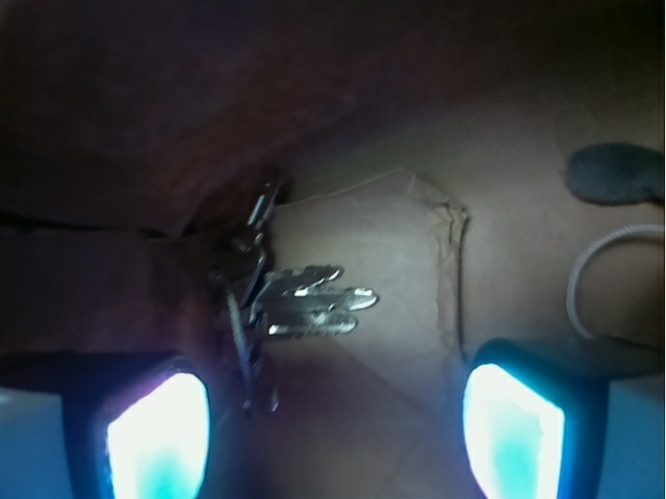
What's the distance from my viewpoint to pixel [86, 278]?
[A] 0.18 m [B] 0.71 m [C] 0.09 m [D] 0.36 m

C

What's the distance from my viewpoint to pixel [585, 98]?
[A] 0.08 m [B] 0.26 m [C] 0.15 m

A

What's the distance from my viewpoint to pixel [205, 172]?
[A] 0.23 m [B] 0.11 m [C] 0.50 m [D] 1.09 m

B

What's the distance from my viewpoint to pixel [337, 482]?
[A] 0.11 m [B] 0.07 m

A

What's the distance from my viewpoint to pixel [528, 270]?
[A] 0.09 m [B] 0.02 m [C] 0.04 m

A

